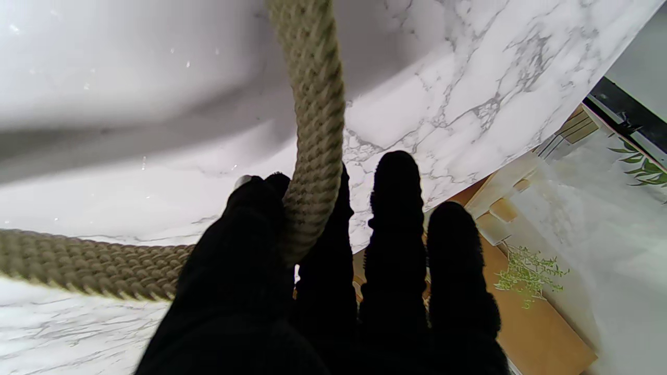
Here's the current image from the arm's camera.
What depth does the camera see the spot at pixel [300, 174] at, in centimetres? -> 10.0cm
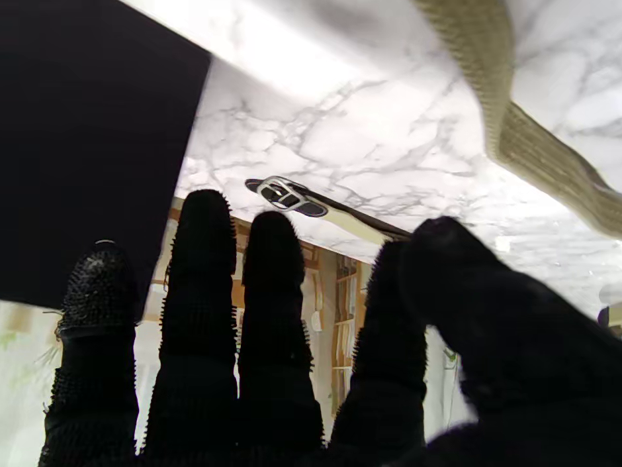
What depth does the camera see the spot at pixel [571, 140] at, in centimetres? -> 22.0cm
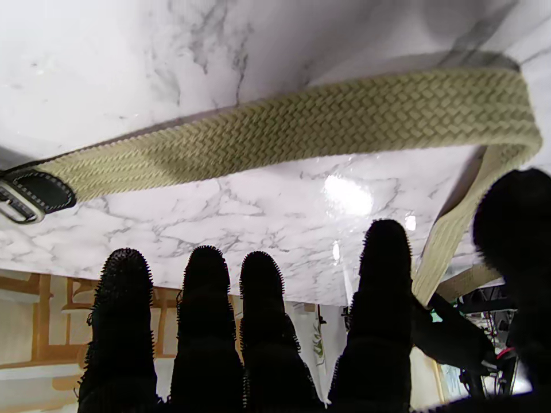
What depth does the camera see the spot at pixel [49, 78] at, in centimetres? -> 13.0cm
